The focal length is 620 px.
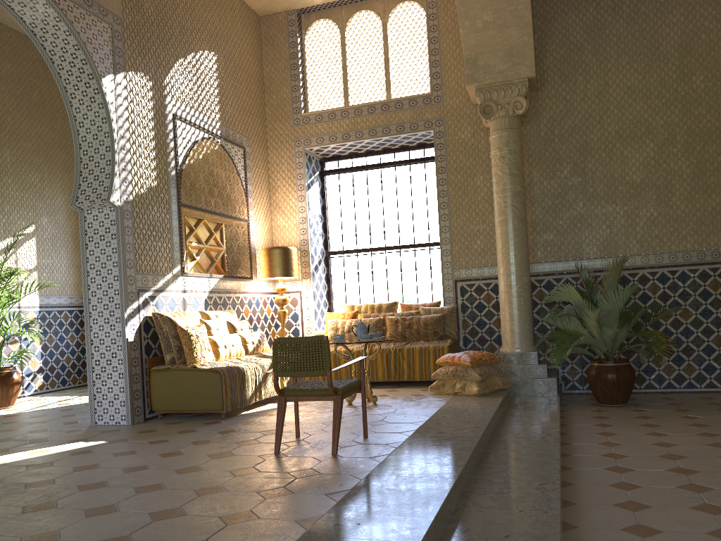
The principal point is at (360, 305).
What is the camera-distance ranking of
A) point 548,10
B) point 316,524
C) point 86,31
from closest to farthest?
point 316,524 < point 86,31 < point 548,10

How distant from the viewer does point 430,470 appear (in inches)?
216

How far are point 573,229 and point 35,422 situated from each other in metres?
9.80

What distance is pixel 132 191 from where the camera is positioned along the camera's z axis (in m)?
9.15

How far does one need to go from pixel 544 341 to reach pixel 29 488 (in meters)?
8.58

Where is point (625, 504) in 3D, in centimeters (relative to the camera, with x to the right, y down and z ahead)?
(229, 173, 540)

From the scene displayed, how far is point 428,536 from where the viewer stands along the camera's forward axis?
4034 millimetres

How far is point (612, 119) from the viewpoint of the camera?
1150 cm

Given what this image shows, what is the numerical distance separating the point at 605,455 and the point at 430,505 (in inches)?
136

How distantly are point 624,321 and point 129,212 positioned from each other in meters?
8.02

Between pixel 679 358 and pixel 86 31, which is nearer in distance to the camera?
pixel 86 31

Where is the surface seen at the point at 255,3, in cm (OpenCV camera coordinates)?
(-219, -631, 1303)

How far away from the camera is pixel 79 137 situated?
354 inches

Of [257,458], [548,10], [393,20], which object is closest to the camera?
[257,458]

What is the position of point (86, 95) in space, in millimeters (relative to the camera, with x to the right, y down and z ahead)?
(-3851, -2946, 8755)

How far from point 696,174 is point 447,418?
6900 mm

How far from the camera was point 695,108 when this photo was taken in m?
11.1

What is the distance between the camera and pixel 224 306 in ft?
37.7

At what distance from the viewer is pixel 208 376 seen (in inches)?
348

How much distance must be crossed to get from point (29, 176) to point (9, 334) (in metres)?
3.52

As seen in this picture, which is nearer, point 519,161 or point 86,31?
point 86,31

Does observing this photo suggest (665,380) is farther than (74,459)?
Yes

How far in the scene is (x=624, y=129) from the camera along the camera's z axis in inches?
450
